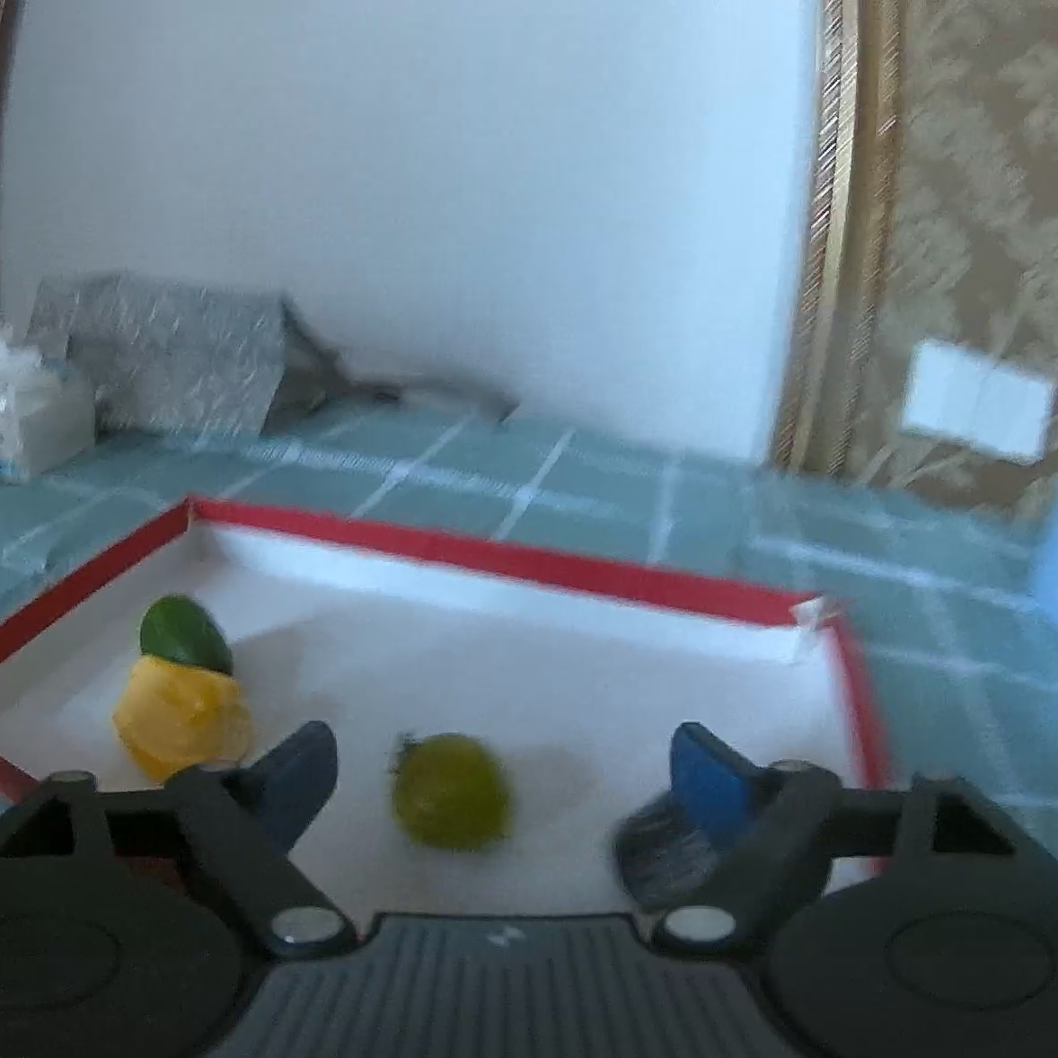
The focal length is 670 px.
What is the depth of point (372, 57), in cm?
61.6
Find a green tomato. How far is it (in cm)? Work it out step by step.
Pixel: (450, 789)
Edges: (391, 792), (510, 792)
Apparent size = 510 - 391 = 119 px
Physical size ~ 3.5 cm
Depth = focal length * physical size / apparent size = 670 * 3.5 / 119 = 19.7 cm
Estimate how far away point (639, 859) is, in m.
0.183
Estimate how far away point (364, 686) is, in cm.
25.6
